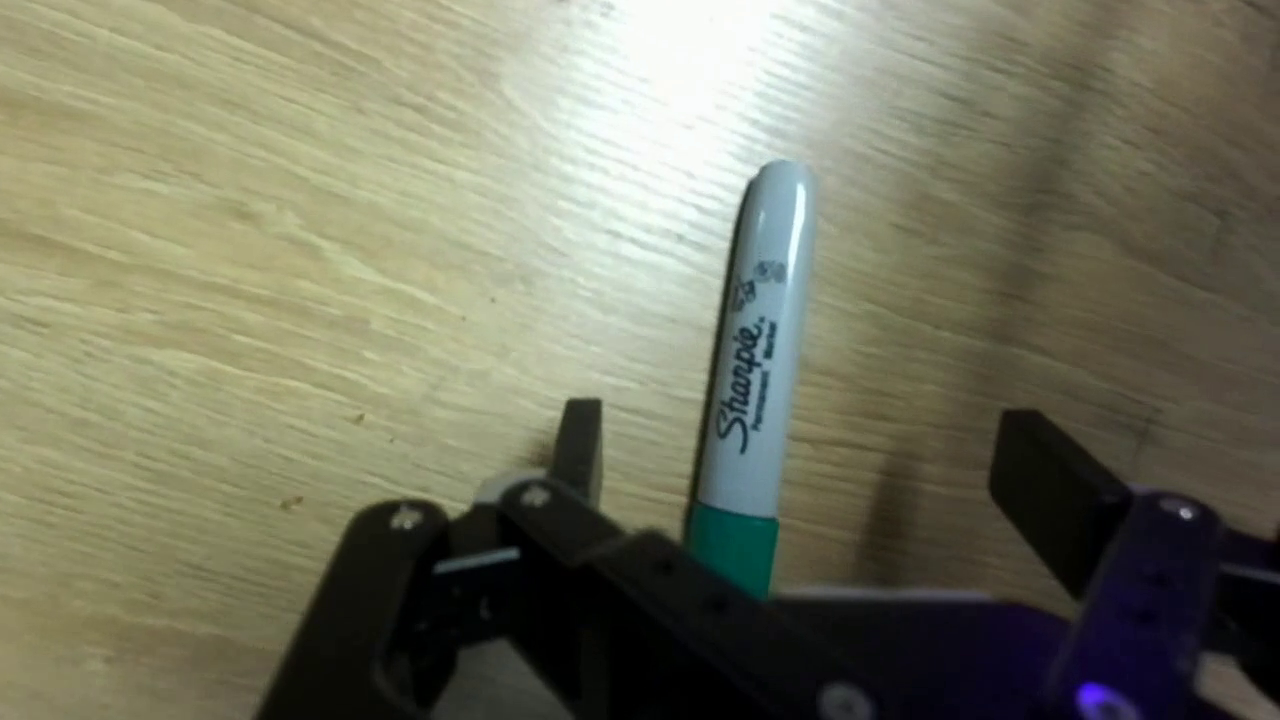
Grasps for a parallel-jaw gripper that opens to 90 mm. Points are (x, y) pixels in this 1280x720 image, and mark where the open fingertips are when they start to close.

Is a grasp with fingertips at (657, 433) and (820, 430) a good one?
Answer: Yes

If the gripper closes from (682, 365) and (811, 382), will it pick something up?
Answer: Yes

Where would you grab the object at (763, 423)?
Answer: [[673, 350], [825, 373]]

